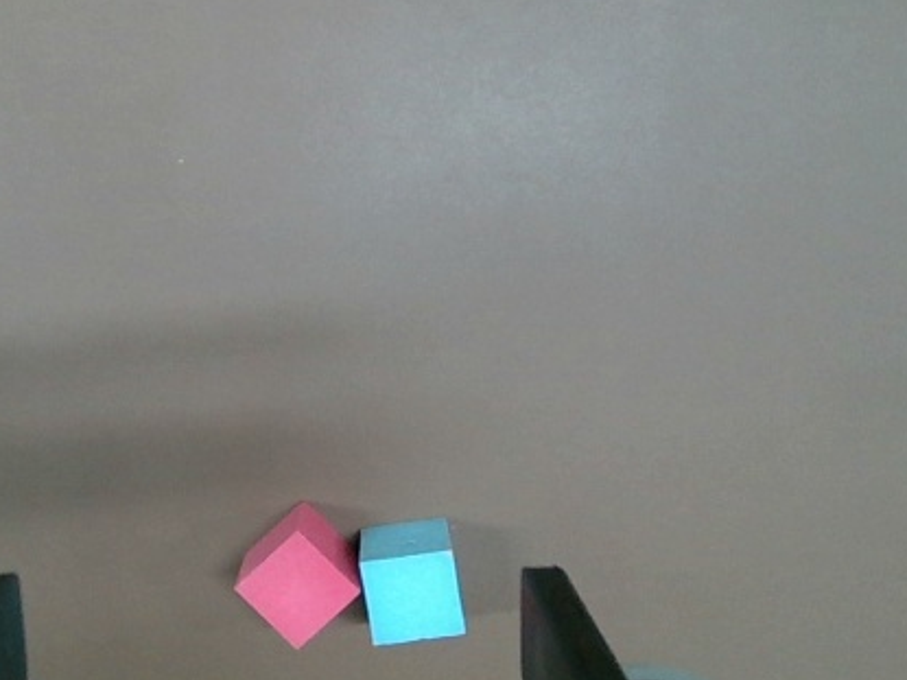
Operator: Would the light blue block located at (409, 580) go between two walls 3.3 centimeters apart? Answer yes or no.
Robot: No
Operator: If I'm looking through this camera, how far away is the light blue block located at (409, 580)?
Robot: About 55.1 centimeters
